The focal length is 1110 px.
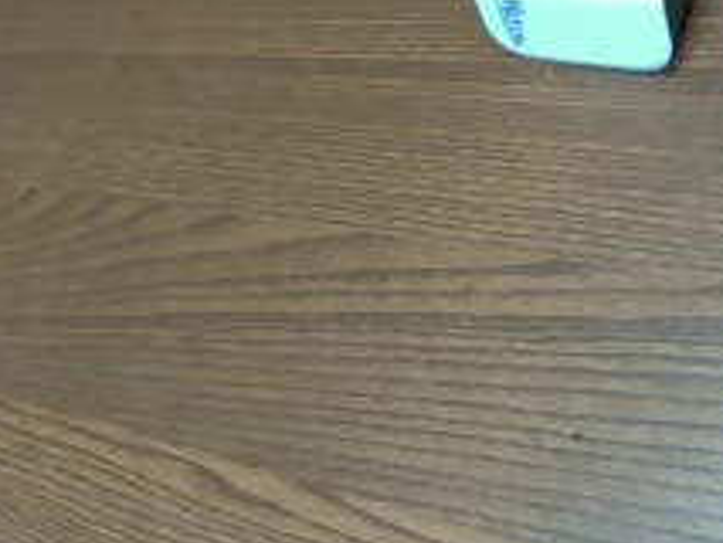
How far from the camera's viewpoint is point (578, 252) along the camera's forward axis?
0.469 metres

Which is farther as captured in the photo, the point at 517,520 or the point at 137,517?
the point at 137,517

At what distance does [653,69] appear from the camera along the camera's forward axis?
1.591 feet

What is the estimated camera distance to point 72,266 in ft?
1.974

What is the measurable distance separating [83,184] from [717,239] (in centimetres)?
35.2

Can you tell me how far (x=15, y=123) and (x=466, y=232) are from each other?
0.317m

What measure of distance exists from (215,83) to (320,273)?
0.144m

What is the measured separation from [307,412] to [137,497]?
0.096 metres

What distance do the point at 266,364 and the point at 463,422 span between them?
0.347 feet

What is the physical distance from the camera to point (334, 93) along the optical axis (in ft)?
1.852

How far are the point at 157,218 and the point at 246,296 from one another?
0.080 meters

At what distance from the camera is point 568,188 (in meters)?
0.483

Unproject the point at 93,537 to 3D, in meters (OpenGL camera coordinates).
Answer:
(-0.128, -0.128, -0.528)

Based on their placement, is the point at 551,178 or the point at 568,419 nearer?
the point at 568,419

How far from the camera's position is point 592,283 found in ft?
1.513

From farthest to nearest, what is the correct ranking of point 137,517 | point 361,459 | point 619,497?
point 137,517, point 361,459, point 619,497

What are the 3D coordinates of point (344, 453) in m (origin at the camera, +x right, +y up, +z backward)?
(-0.007, -0.080, -0.483)

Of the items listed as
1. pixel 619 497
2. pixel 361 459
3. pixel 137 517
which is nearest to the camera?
pixel 619 497

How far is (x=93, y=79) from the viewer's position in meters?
0.653

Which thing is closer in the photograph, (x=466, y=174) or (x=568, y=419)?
(x=568, y=419)

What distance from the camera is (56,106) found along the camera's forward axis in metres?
0.659

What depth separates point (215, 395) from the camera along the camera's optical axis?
52.7 cm

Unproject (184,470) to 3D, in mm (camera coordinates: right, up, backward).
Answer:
(-83, -94, -519)
